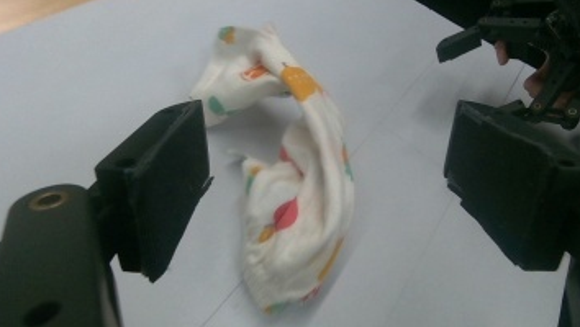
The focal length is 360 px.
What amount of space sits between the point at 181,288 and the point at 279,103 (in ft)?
0.583

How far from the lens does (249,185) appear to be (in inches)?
9.38

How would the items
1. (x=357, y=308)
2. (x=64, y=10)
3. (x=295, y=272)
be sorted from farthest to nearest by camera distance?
(x=64, y=10) > (x=357, y=308) > (x=295, y=272)

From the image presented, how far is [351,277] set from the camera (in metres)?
0.251

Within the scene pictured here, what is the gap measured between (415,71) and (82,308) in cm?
40.4

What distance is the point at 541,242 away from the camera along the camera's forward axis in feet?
0.256

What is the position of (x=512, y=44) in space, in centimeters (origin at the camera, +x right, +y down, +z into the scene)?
(20.3, -10.9, 31.4)

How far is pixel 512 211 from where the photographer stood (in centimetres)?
8.3

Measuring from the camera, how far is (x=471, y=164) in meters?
0.096

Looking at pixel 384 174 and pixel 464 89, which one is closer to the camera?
pixel 384 174

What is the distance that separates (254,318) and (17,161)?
0.196 meters

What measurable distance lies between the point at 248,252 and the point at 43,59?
24.9 cm

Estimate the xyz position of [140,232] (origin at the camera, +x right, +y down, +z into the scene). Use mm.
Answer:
(-33, 15, 79)

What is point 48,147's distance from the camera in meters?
0.262

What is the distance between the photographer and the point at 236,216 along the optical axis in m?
0.260

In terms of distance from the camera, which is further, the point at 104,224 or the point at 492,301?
the point at 492,301

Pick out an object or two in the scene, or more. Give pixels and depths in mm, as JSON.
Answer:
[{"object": "cloth", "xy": [300, 182], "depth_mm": 235}]

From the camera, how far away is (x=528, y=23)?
293mm
